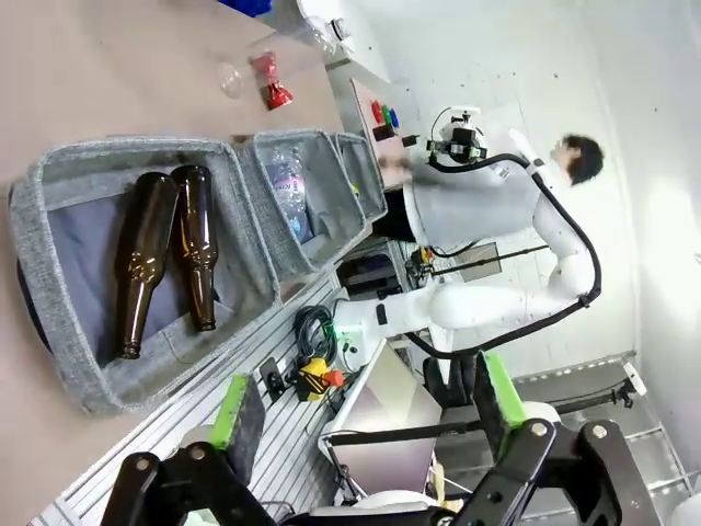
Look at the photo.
measured depth of the brown bottles at (149, 256):
1.2 feet.
the Bottle basket at (66, 329) depth estimate:
0.8 feet.
distance the brown bottles at (149, 256) to the Bottle basket at (66, 329):
0.4 feet.
measured distance point (20, 319) to point (625, 284):
13.6 feet.
point (514, 81) z distance from camera:
9.5 feet.
range to point (562, 114):
9.4 feet.
